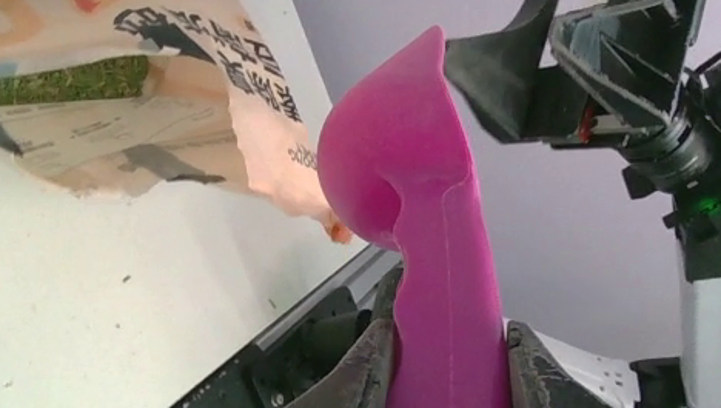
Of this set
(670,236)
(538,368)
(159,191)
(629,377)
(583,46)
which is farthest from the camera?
(670,236)

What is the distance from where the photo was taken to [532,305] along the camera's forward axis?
874 millimetres

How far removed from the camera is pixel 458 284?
5.52 inches

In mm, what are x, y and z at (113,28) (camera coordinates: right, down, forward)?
(-112, -80, 332)

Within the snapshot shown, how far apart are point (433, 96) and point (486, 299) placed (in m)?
0.07

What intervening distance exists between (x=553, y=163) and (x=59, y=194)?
0.56 m

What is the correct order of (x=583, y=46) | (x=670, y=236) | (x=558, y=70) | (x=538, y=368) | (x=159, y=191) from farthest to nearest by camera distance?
(x=670, y=236) > (x=159, y=191) > (x=558, y=70) > (x=583, y=46) > (x=538, y=368)

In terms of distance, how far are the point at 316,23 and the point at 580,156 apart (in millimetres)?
369

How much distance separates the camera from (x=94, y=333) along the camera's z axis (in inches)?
17.39

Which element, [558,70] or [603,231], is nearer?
[558,70]

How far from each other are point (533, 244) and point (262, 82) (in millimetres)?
547

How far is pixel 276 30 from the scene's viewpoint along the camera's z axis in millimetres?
761

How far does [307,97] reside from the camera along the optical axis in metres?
0.78

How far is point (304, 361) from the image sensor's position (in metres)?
0.61

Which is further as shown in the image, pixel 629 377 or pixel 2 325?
pixel 629 377

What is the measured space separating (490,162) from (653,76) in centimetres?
52.0

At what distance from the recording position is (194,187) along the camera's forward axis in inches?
22.28

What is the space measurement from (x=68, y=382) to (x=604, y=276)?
64.0 cm

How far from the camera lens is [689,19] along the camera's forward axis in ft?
1.07

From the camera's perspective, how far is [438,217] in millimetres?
163

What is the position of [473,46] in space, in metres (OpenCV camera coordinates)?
(0.062, -0.084, 0.356)

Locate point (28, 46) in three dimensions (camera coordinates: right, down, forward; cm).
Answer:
(-13.6, -6.5, 30.5)

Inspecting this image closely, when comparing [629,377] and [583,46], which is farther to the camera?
[629,377]
